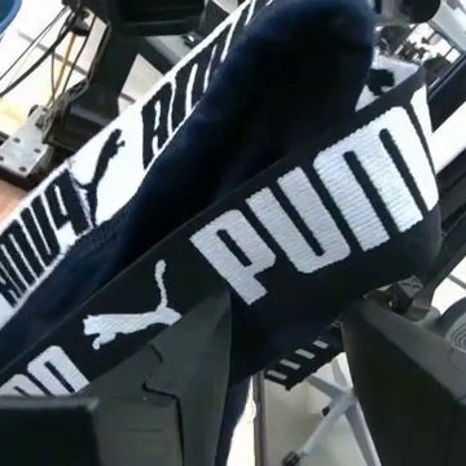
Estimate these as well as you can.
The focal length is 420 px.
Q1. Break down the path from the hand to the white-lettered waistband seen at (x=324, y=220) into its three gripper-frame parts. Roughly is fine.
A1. 7 mm right / 26 mm up / 3 mm back

